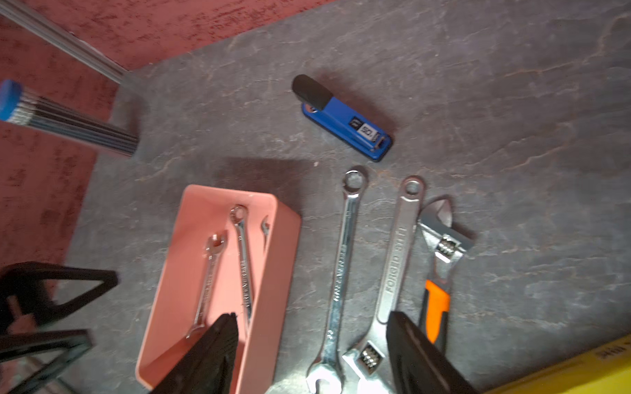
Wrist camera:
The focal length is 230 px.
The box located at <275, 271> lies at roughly 274 mm from the camera.
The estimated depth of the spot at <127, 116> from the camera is 598 mm.
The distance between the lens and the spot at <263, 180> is 378 mm.
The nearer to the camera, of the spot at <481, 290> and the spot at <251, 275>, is the spot at <481, 290>.
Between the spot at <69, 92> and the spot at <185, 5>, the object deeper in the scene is the spot at <69, 92>.
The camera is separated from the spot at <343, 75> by 361 mm.
